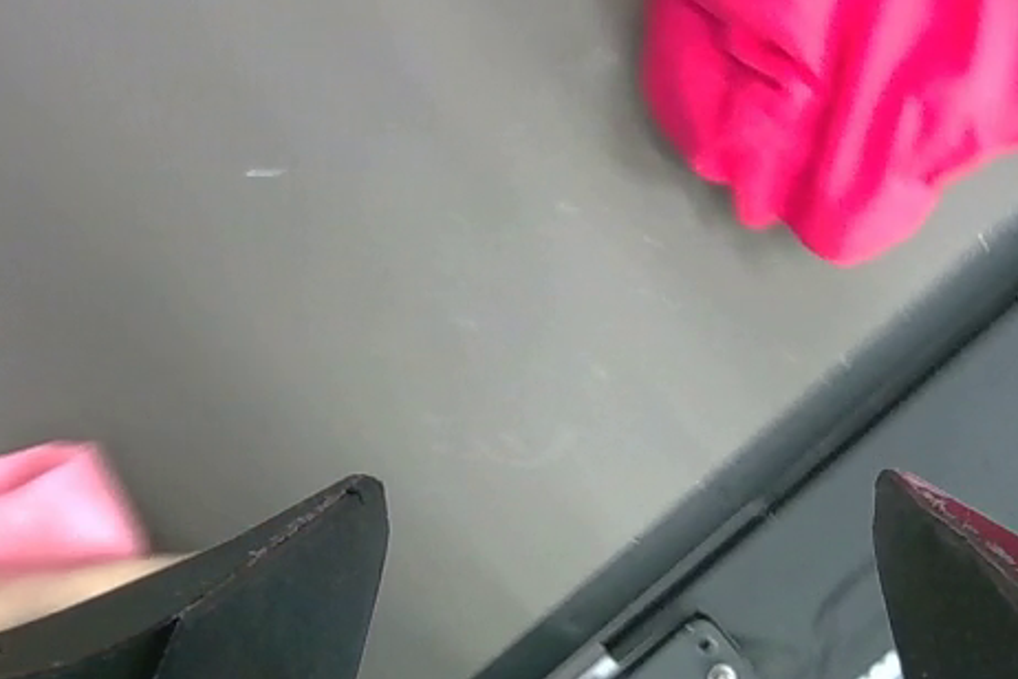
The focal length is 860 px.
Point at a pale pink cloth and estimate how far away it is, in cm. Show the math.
Position in the image: (47, 505)
Edges: (9, 454), (27, 570)
Apparent size = √((27 − 9)² + (570 − 454)²) = 117 px
Actual size ≈ 4.4 cm
Depth = focal length × actual size / apparent size = 860 × 4.4 / 117 = 32.3 cm
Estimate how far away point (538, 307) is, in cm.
37.0
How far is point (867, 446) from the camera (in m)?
0.435
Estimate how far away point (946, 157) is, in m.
0.346
